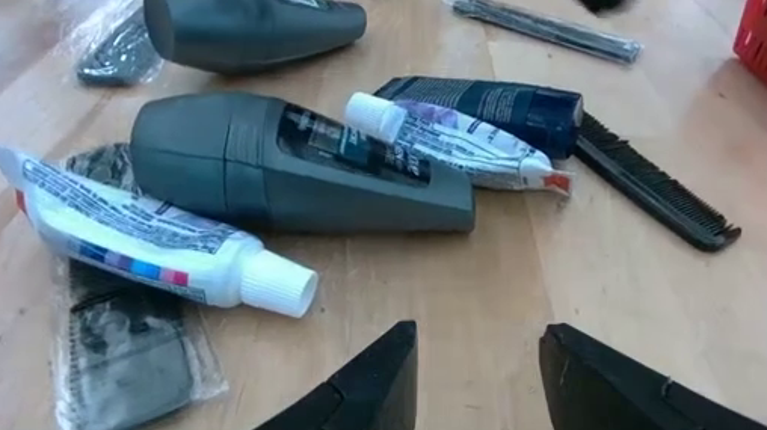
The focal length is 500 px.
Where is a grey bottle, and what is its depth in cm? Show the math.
Location: (299, 178)
Endpoints: (131, 144), (473, 192)
Apparent size = √((473 − 131)² + (192 − 144)²) = 345 px
Actual size ≈ 10.9 cm
Depth = focal length × actual size ÷ apparent size = 500 × 10.9 ÷ 345 = 15.8 cm
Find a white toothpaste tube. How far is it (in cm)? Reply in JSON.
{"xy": [156, 230], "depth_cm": 14.6}
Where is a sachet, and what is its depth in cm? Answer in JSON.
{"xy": [124, 344], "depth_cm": 13.9}
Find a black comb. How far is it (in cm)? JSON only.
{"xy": [654, 178], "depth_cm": 21.3}
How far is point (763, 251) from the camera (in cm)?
19.5
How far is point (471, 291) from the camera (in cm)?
16.7
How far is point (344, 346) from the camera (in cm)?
14.8
